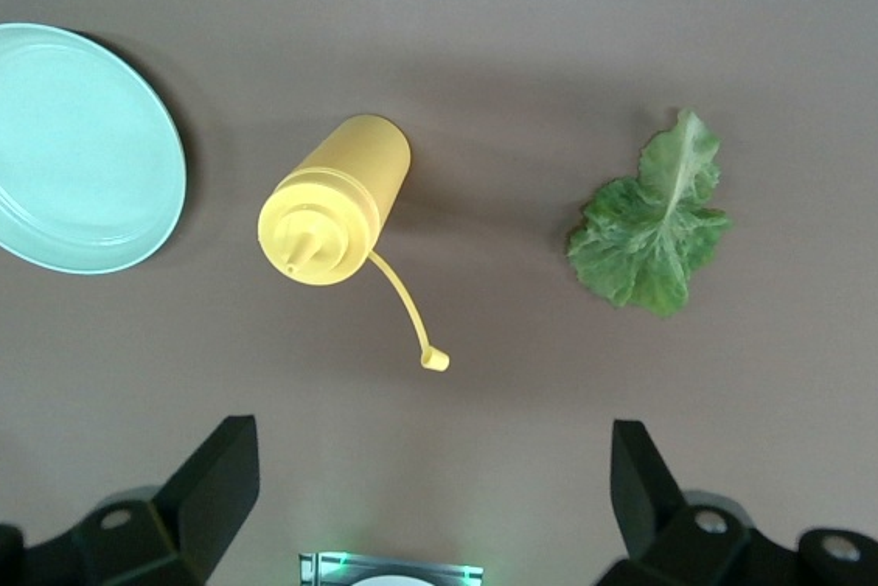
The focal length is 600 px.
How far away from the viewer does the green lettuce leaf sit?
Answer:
47.5 centimeters
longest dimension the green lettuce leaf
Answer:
16.1 centimeters
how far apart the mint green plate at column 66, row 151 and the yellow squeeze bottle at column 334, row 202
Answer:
30.2 centimeters
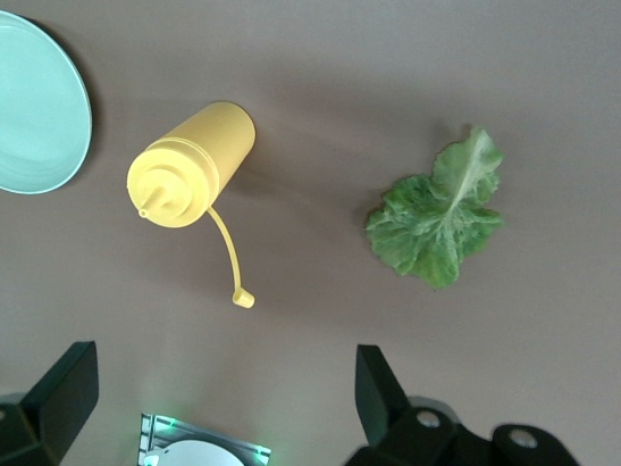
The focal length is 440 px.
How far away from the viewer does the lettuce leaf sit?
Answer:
43.3 centimeters
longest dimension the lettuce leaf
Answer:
15.9 centimeters
